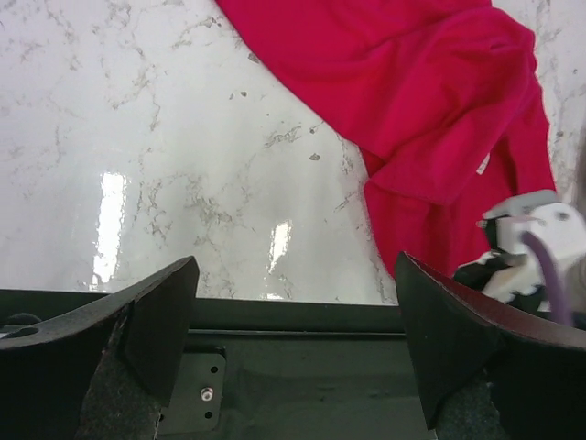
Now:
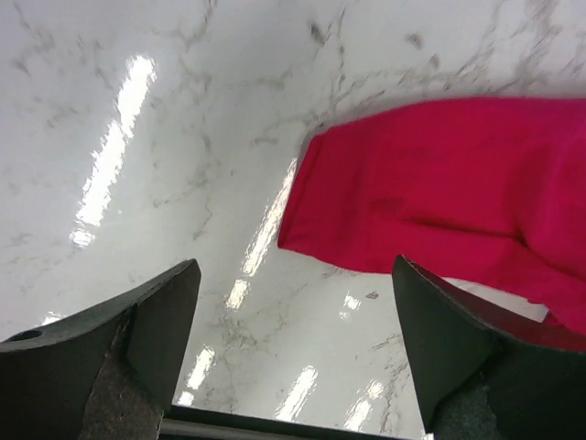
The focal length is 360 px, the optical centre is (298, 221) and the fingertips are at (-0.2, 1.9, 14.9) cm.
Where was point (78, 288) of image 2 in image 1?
[69, 188]
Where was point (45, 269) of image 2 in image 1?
[40, 176]
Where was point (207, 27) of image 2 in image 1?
out of view
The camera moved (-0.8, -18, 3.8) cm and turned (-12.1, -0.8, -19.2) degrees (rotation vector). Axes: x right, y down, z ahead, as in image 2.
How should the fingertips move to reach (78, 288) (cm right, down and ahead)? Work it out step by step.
In image 1: (69, 188)
Lens distortion: small
Corrected for the turn = (69, 188) rotated by (12.1, 0.8, 19.2) degrees = (99, 32)
Disparity in y = 32 - 288 = -256 px
Pixels from centre = 32 - 221 = -189 px
Depth = (focal length * move down - pixels from centre * move ahead) / disparity = (360 * (-18) - (-189) * 3.8) / (-256) = (-6480 - (-718.2)) / (-256) = -5761.8 / (-256) = 22.5 cm
Right of the camera ≈ -13.9 cm
Down from the camera ≈ 4.2 cm
Offset = (right, down, depth) - fingertips = (-13.9, 4.2, 22.5) - (-0.2, 1.9, 14.9) = (-13.7, 2.3, 7.6) cm
Between the fingers? no
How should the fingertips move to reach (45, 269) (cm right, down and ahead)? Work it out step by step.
In image 1: (40, 176)
Lens distortion: small
Corrected for the turn = (40, 176) rotated by (12.1, 0.8, 19.2) degrees = (72, 8)
Disparity in y = 8 - 269 = -261 px
Pixels from centre = 8 - 221 = -213 px
Depth = (focal length * move down - pixels from centre * move ahead) / disparity = (360 * (-18) - (-213) * 3.8) / (-261) = (-6480 - (-809.4)) / (-261) = -5670.6 / (-261) = 21.7 cm
Right of the camera ≈ -15.5 cm
Down from the camera ≈ 3.0 cm
Offset = (right, down, depth) - fingertips = (-15.5, 3.0, 21.7) - (-0.2, 1.9, 14.9) = (-15.3, 1.1, 6.8) cm
Between the fingers? no
